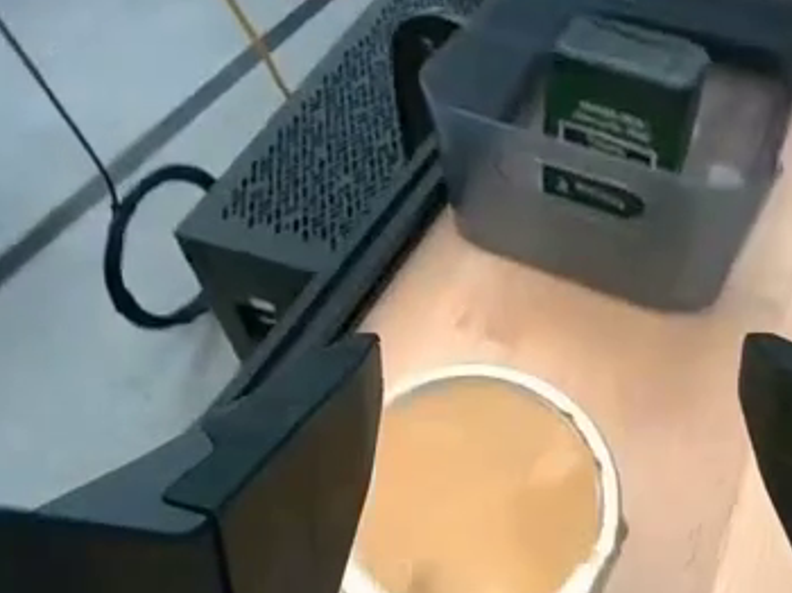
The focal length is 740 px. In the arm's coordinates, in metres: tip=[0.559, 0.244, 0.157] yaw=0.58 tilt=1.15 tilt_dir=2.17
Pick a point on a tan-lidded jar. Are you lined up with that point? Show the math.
Tan-lidded jar: pixel (480, 501)
Spot straight below the gripper: (550, 533)
Offset right in the image ≈ -0.014 m
Offset up in the image ≈ 0.007 m
Image right, in the arm's axes = (cos(yaw), sin(yaw)) = (cos(0.58), sin(0.58)) = (0.836, 0.548)
Image up, in the arm's axes = (-sin(yaw), cos(yaw)) = (-0.548, 0.836)
Move = offset right · image right + offset up · image up = -0.014 · (0.836, 0.548) + 0.007 · (-0.548, 0.836) = (-0.016, -0.002) m
New position = tip + move = (0.559, 0.244) + (-0.016, -0.002) = (0.543, 0.242) m
Length of the move = √((-0.016)² + (-0.002)²) = 0.016 m
Lined up (within 0.02 m)? 0.016 < 0.02, so yes
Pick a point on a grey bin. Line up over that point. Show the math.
Grey bin: pixel (632, 175)
Spot straight below the gripper: (550, 533)
Offset right in the image ≈ 0.036 m
Offset up in the image ≈ 0.135 m
Image right, in the arm's axes = (cos(yaw), sin(yaw)) = (cos(0.58), sin(0.58)) = (0.836, 0.548)
Image up, in the arm's axes = (-sin(yaw), cos(yaw)) = (-0.548, 0.836)
Move = offset right · image right + offset up · image up = 0.036 · (0.836, 0.548) + 0.135 · (-0.548, 0.836) = (-0.044, 0.133) m
New position = tip + move = (0.559, 0.244) + (-0.044, 0.133) = (0.515, 0.377) m
Length of the move = √((-0.044)² + 0.133²) = 0.140 m
Lined up to begin with (within 0.02 m)? 0.140 ≥ 0.02, so no
